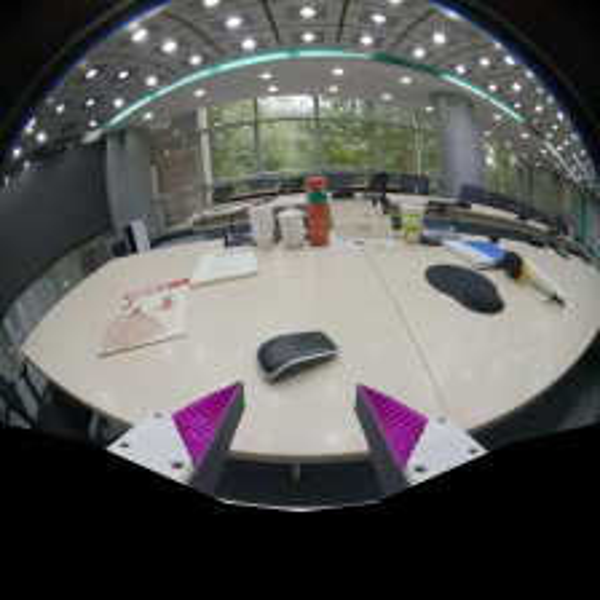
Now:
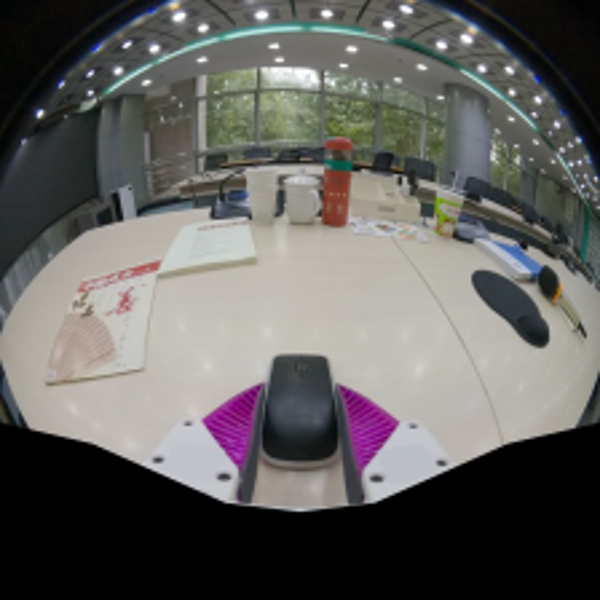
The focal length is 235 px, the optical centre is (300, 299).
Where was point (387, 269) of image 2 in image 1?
[351, 271]
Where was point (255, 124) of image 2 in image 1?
[257, 154]
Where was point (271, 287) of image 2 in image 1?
[268, 288]
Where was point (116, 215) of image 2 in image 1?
[130, 247]
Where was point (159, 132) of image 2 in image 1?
[165, 166]
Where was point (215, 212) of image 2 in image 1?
[228, 242]
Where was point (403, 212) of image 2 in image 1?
[377, 229]
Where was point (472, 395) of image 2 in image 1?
[400, 340]
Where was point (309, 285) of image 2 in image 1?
[293, 285]
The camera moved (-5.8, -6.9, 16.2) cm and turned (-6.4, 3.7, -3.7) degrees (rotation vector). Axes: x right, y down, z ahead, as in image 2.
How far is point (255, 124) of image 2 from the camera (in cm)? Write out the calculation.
Same point in image 1: (257, 154)
Lens distortion: too large to triangulate
Depth ≈ 394.9 cm
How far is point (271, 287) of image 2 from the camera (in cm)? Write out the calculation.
Same point in image 1: (268, 288)
Lens distortion: small
Corrected for the turn = (268, 288) rotated by (6.4, -3.7, 3.7) degrees = (254, 259)
Parallax in y = 259 - 287 = -28 px
Pixels from centre = 259 - 299 = -40 px
Depth = (focal length * move down - pixels from centre * move ahead) / parallax = (235 * (-6.9) - (-40) * 16.2) / (-28) = (-1621.5 - (-648)) / (-28) = -973.5 / (-28) = 34.8 cm
